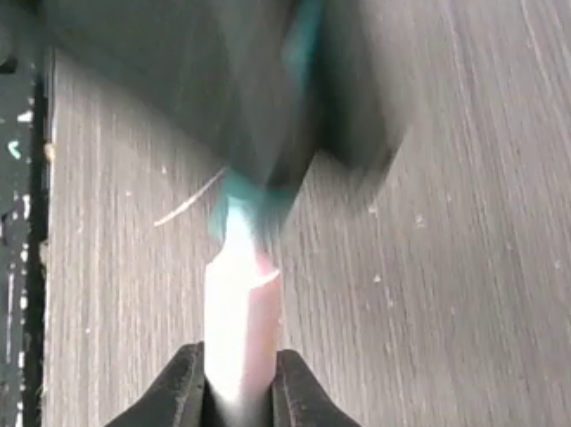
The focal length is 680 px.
**Question:** What depth would a depth sensor at the camera report for the spot at column 295, row 337?
**Answer:** 31.5 cm

**Question:** From where this photo was taken, how far away is the spot at column 326, row 293?
**Answer:** 32.0 cm

**Question:** Tell me the distance from the viewpoint to the spot at column 333, row 123.
**Answer:** 10.6 cm

**Question:** Compare the depth of the spot at column 362, row 158 and the spot at column 440, row 71. Which is farther?
**Answer:** the spot at column 440, row 71

